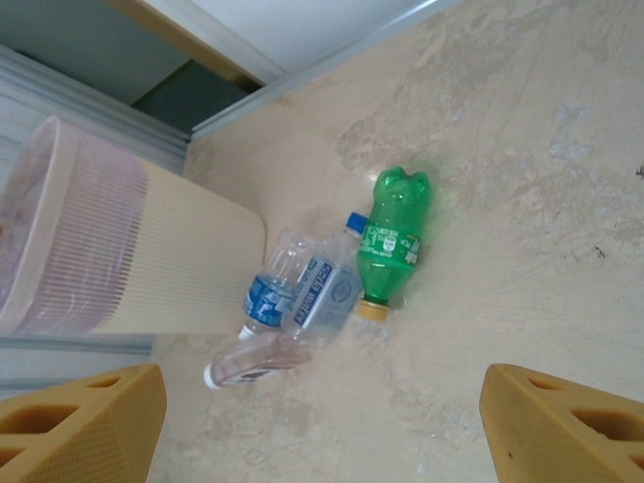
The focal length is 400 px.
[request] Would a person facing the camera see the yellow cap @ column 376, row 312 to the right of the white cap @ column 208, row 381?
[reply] no
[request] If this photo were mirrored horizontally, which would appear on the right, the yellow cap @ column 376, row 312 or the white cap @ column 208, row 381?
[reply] the white cap
